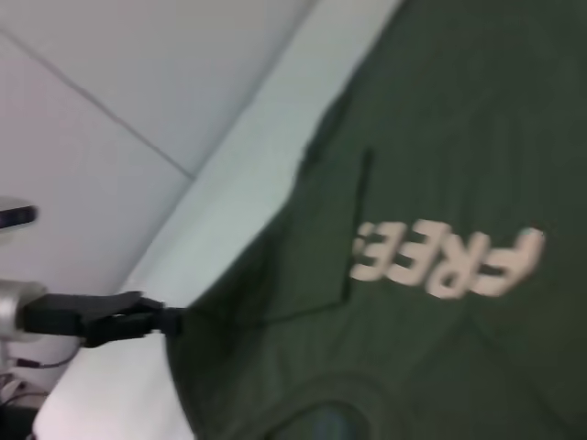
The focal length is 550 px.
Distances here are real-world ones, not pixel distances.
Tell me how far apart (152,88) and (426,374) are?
0.708 meters

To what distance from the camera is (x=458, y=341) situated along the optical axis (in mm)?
334

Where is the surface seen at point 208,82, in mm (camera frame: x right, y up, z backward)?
(-152, 237, -943)

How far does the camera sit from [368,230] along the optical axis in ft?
1.541

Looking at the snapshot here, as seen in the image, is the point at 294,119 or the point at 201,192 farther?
the point at 201,192

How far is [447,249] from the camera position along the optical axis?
386mm

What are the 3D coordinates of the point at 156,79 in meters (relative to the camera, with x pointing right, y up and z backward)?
(-0.228, 0.229, -0.897)

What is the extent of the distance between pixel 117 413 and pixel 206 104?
1.721 feet

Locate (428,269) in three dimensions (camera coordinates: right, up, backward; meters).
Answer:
(0.091, -0.033, -0.388)

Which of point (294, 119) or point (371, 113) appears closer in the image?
point (371, 113)

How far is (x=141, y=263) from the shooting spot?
878mm

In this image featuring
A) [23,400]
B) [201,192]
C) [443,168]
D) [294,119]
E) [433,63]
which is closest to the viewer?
[443,168]

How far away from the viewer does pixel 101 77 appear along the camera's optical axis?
2.798ft

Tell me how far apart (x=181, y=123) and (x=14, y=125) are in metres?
0.247

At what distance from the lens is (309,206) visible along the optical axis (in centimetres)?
56.2

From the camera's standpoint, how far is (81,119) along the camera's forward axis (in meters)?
0.845

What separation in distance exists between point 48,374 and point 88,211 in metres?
0.259

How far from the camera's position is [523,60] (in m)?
0.450

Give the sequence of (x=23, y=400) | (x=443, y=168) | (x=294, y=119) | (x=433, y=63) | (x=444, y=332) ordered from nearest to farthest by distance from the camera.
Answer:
(x=444, y=332)
(x=443, y=168)
(x=433, y=63)
(x=294, y=119)
(x=23, y=400)

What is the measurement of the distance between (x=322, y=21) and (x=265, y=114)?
0.640 feet

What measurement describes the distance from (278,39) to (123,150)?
1.125 feet

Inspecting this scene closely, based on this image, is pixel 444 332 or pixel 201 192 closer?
pixel 444 332

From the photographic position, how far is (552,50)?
430 mm
